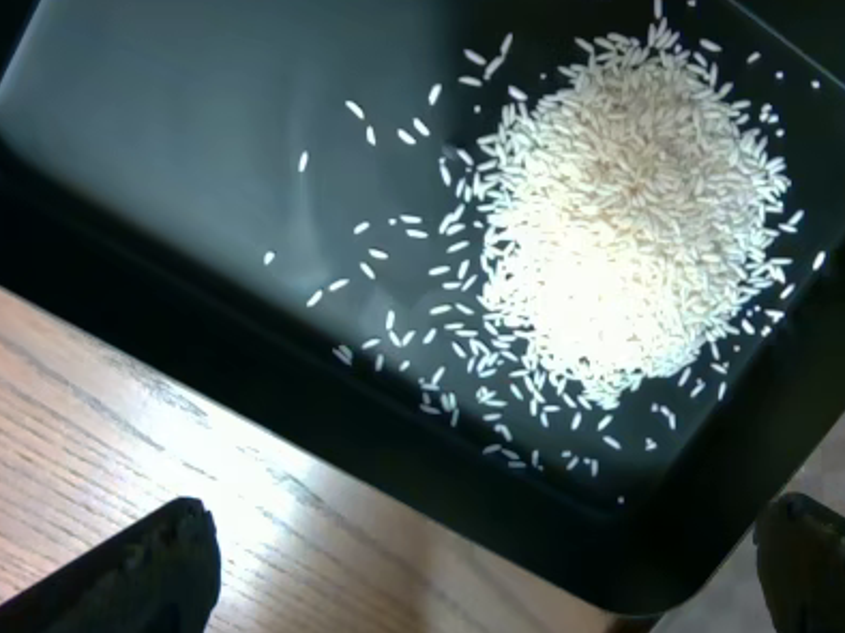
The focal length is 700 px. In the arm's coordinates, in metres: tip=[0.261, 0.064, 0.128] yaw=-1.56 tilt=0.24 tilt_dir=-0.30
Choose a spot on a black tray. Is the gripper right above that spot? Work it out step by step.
Black tray: at (84, 170)
Spot straight below the gripper: (450, 298)
Error right in the picture ≈ -0.112 m
Error up in the picture ≈ 0.040 m
Picture right, in the arm's axes = (cos(yaw), sin(yaw)) = (cos(-1.56), sin(-1.56)) = (0.011, -1.000)
Picture up, in the arm's axes = (-sin(yaw), cos(yaw)) = (1.000, 0.011)
Move = error right × picture right + error up × picture up = -0.112 × (0.011, -1.000) + 0.040 × (1.000, 0.011) = (0.039, 0.112) m
New position = tip + move = (0.261, 0.064) + (0.039, 0.112) = (0.300, 0.176) m
Length of the move = √(0.039² + 0.112²) = 0.119 m
Lined up (within 0.02 m)? 0.119 ≥ 0.02, so no
